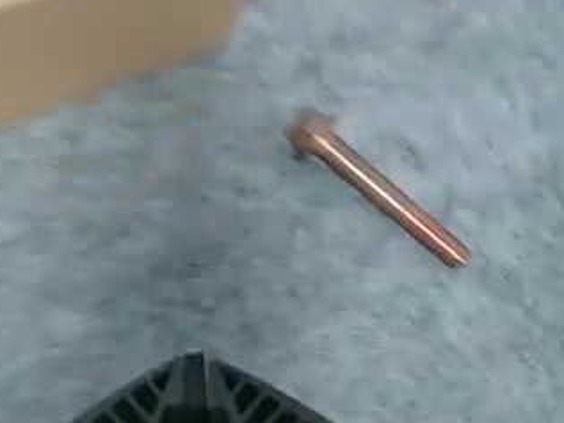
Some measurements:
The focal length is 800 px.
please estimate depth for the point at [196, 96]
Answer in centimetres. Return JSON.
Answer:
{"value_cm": 29.0}
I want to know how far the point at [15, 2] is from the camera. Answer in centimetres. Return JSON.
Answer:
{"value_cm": 21.3}
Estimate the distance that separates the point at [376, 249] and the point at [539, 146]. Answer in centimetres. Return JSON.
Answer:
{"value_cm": 8.3}
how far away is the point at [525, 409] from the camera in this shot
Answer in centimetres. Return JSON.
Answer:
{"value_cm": 27.4}
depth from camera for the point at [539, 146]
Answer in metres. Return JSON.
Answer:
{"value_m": 0.316}
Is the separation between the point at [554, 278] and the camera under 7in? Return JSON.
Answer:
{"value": false}
